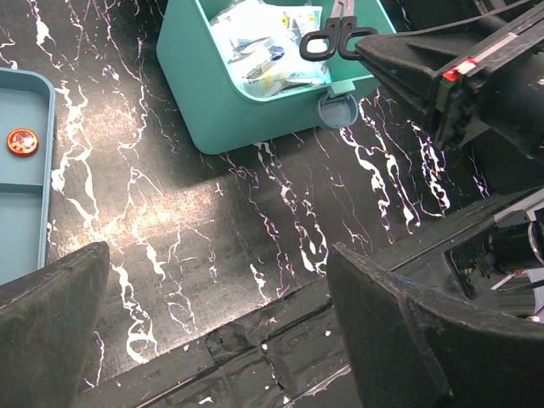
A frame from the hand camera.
In this image, is the small orange disc narrower than 2 inches?
A. Yes B. No
A
How far is the small orange disc from where the picture was taken?
A. 13.1 inches B. 8.3 inches C. 20.7 inches D. 32.7 inches
A
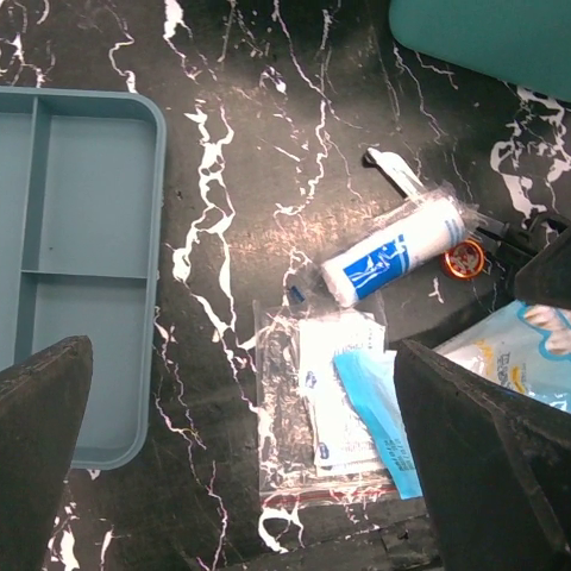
In this image, is the bandage roll near (420, 234) narrower than 0.5 inches?
A. No B. Yes
A
How far is the blue pouch near (364, 368) from where the picture was taken?
A. 11.3 inches B. 19.1 inches
A
